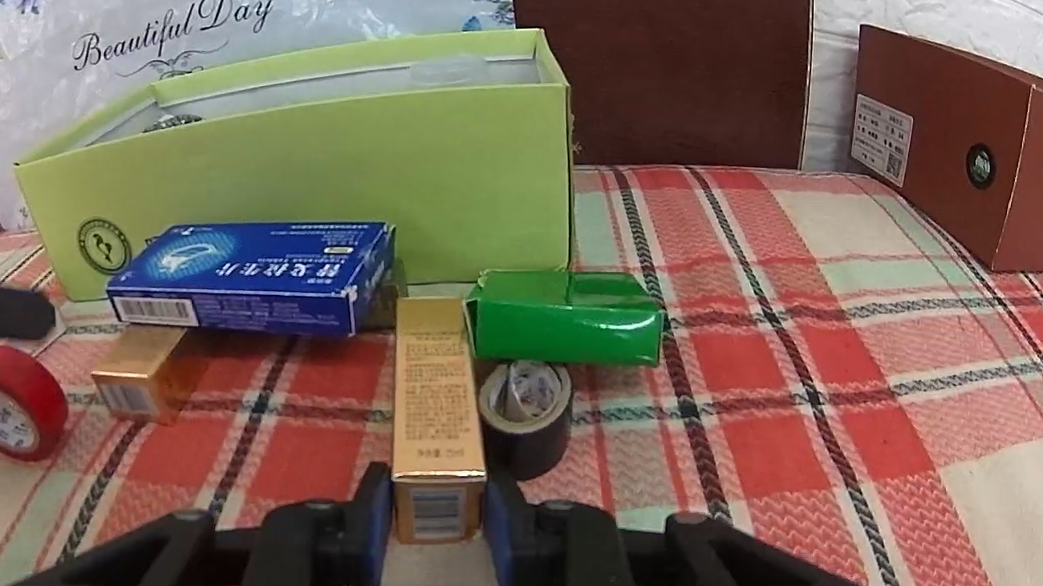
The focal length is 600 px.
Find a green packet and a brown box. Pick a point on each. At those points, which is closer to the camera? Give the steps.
Green packet: pixel (524, 315), depth ≈ 18.8 cm
Brown box: pixel (925, 119), depth ≈ 25.8 cm
Depths: 18.8 < 25.8
Answer: green packet
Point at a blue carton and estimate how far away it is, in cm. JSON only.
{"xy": [293, 279], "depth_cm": 20.5}
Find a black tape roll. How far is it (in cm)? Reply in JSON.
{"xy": [529, 449], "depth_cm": 17.0}
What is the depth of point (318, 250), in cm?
22.2
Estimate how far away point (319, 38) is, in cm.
35.1
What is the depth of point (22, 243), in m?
0.395
